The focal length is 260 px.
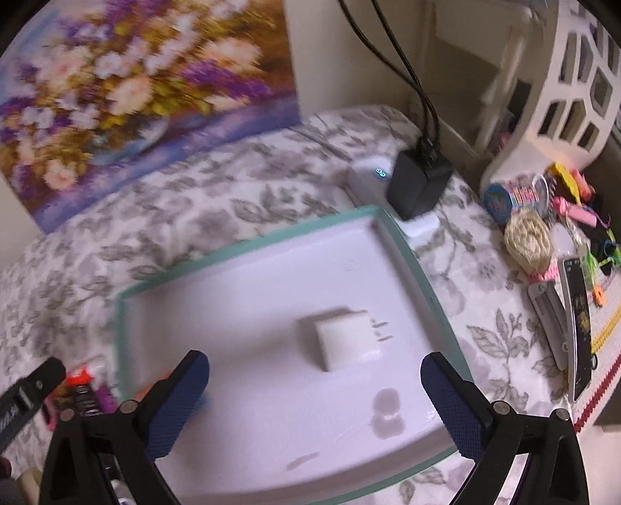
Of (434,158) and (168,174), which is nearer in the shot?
(434,158)

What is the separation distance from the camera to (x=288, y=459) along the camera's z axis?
0.523 feet

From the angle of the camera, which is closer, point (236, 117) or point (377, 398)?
point (377, 398)

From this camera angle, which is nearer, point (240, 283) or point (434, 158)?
point (434, 158)

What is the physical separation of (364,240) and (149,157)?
0.36 m

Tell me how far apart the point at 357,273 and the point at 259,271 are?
0.319 feet

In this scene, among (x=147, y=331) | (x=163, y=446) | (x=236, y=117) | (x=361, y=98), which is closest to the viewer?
(x=163, y=446)

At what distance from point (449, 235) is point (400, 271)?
9.0 cm

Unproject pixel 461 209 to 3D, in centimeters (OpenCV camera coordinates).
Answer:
(19.5, -6.1, 28.7)

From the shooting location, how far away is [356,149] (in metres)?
0.35

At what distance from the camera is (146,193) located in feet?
1.10

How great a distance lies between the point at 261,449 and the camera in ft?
0.54

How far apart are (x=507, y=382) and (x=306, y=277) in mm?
239

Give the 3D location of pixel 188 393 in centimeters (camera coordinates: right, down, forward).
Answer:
(-4.7, 5.3, 7.8)

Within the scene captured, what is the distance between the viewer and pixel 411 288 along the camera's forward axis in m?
0.22

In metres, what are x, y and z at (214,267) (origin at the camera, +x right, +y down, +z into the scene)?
(-0.096, 0.013, 0.242)

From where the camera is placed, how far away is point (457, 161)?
37.0 cm

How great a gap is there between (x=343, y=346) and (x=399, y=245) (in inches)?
4.29

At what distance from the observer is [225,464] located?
0.16 meters

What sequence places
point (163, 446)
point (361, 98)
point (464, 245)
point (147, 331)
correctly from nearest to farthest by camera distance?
point (163, 446), point (147, 331), point (464, 245), point (361, 98)

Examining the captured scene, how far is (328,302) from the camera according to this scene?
0.23 metres

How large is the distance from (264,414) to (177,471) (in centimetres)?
11.5

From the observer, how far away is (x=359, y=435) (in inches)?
6.62
